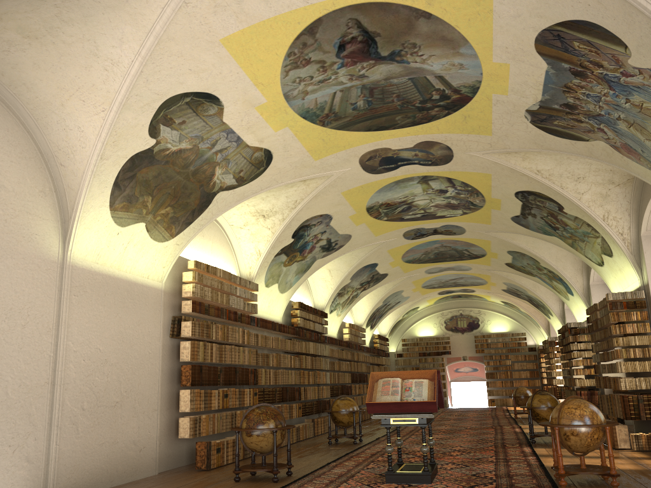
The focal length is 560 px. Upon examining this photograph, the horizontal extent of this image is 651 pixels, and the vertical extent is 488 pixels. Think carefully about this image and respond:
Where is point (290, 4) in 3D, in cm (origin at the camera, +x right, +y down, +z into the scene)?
(-54, -384, 863)

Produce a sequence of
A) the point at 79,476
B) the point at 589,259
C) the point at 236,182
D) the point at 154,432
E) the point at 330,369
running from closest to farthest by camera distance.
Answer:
the point at 79,476, the point at 154,432, the point at 236,182, the point at 589,259, the point at 330,369

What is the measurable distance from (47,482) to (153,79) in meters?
6.84

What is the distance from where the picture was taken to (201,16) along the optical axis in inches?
333

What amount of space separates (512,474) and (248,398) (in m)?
7.68

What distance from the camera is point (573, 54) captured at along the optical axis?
8900 mm

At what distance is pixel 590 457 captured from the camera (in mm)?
12646

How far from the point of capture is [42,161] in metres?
9.83

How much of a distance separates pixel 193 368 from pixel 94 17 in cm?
774

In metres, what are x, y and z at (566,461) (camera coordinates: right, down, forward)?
(5.16, 4.42, 12.05)

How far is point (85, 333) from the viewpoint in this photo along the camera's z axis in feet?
34.0

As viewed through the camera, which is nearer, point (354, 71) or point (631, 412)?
point (354, 71)

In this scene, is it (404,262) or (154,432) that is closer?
(154,432)

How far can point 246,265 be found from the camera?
57.1 ft

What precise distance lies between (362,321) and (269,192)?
59.2 feet

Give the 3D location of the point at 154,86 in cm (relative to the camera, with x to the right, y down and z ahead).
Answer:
(-284, -280, 937)

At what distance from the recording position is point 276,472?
1059 centimetres

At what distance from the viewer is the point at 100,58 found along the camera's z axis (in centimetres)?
870

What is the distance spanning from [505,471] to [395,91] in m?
7.76

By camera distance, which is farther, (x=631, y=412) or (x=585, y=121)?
(x=631, y=412)

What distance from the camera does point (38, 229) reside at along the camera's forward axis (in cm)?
961

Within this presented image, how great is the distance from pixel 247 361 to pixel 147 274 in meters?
4.62

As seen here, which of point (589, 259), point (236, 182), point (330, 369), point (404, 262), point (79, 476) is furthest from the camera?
point (404, 262)
